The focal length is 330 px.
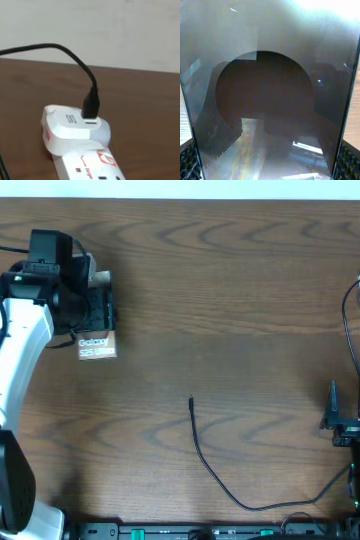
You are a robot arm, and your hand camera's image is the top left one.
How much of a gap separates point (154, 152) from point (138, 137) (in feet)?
0.104

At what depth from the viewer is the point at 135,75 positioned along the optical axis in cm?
65.5

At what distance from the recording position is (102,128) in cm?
36.4

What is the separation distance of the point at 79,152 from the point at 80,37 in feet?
1.080

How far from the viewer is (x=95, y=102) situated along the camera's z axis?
0.361 meters

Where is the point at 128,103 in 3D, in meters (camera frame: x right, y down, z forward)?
(0.056, 0.021, 0.547)

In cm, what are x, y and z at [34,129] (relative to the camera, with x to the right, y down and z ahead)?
(-7.1, 5.0, 41.7)

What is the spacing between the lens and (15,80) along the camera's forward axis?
1.725 feet

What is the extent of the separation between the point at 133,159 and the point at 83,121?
95 mm

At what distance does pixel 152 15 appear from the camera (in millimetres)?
666

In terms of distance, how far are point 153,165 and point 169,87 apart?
9.72 inches

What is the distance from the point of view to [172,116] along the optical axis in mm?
539

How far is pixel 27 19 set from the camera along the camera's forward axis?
23.32 inches

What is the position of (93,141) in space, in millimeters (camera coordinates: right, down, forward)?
(2, 55, 358)

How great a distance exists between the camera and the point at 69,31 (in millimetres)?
630

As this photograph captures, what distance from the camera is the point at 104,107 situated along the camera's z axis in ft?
1.689
